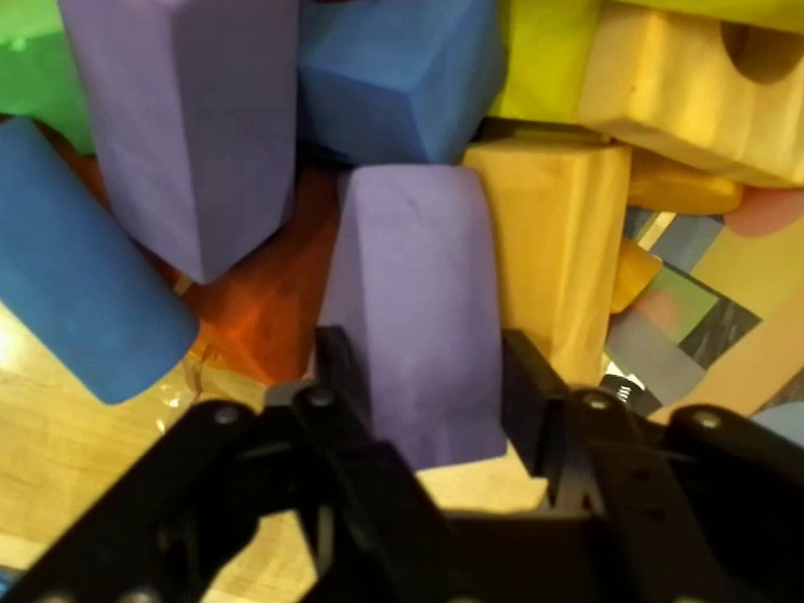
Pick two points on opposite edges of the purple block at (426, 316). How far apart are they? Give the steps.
Actual size: about 5.0 cm
Edge pixels: (318, 322), (499, 313)
Size in pixels = sqrt((499 - 318)^2 + (322 - 313)^2) = 181 px
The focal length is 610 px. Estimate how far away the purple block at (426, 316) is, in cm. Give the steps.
Distance = focal length * actual size / size in pixels = 610 * 5.0 / 181 = 16.9 cm
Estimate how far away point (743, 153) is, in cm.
15.7
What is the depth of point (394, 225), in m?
0.153
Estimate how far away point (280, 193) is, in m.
0.165
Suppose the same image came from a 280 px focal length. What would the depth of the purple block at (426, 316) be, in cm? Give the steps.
Distance = focal length * actual size / size in pixels = 280 * 5.0 / 181 = 7.7 cm
